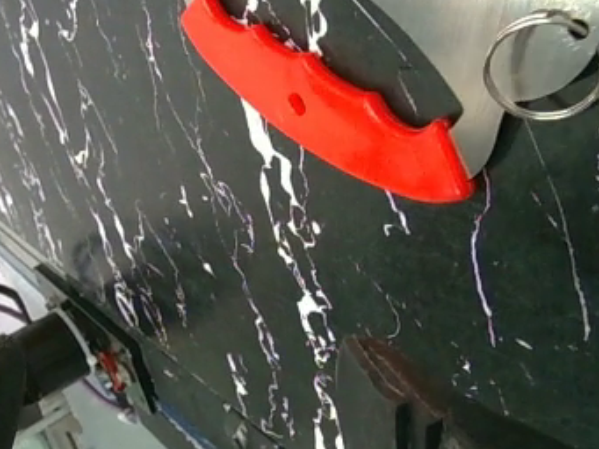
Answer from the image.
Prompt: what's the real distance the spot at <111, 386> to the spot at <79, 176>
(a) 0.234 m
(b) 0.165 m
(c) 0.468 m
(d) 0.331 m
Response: (a)

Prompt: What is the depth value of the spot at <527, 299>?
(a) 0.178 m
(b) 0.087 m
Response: (a)

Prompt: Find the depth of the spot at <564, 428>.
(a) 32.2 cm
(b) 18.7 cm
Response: (b)

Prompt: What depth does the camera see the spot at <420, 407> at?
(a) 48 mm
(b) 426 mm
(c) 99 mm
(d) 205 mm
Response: (c)

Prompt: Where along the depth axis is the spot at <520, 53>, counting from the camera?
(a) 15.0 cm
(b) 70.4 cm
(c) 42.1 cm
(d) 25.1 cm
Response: (a)

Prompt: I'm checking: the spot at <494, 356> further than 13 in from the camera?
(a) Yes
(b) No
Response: (b)

